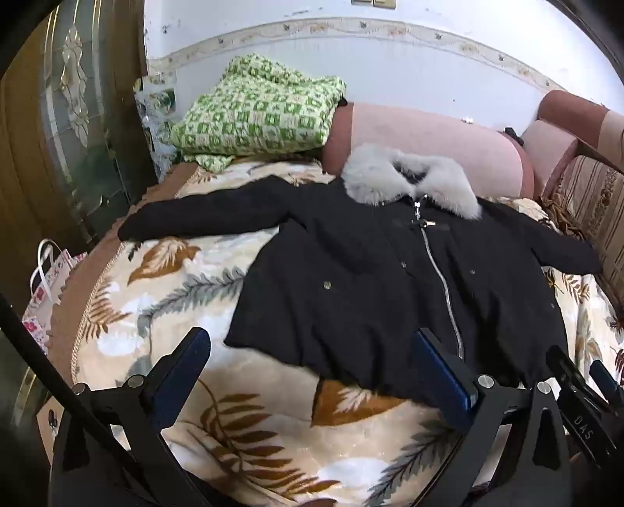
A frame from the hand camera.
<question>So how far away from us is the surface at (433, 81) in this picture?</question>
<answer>roughly 655 mm</answer>
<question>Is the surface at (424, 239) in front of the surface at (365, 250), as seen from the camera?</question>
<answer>no</answer>
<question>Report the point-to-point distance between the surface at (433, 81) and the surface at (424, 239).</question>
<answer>roughly 754 mm</answer>
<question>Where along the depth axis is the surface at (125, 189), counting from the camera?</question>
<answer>roughly 810 mm</answer>
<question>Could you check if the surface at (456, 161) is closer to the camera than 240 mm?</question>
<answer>no</answer>
